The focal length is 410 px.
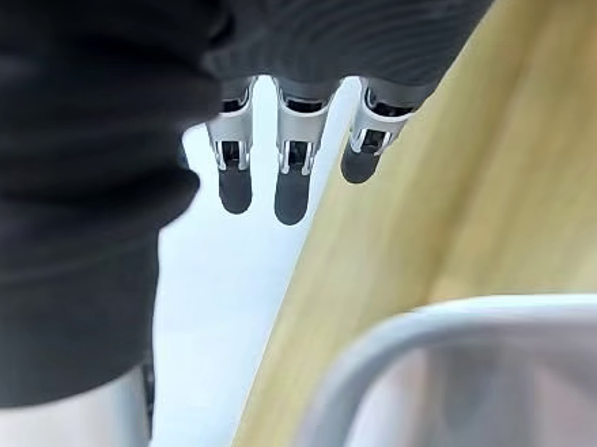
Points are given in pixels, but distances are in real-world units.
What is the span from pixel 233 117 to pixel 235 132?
11 mm

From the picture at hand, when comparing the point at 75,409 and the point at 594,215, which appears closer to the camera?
the point at 75,409

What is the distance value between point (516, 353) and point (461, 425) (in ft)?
0.093

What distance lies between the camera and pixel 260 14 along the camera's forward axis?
2.27 inches

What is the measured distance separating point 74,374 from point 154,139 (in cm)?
3.3

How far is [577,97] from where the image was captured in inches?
7.45

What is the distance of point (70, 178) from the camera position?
46 mm

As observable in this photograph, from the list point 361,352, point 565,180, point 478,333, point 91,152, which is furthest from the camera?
point 565,180

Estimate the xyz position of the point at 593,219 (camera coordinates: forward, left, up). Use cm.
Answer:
(17.4, -11.6, 0.2)

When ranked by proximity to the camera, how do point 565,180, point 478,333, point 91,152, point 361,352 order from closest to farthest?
point 91,152 → point 478,333 → point 361,352 → point 565,180

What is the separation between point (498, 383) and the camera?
12.1 cm

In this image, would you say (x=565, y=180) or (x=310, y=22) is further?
(x=565, y=180)

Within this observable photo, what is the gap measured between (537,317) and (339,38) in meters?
0.086

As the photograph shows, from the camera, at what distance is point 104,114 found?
1.74 inches

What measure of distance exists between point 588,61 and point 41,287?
8.78 inches

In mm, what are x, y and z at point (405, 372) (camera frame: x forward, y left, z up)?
(145, -36, -51)

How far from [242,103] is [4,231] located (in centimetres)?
7.4

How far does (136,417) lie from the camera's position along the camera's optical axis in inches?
2.44

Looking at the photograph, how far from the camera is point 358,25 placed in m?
0.063

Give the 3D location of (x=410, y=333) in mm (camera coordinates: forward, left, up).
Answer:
(151, -39, -39)

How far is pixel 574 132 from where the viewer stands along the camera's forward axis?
187 millimetres

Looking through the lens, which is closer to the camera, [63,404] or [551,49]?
[63,404]

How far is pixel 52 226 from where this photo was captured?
4.5cm
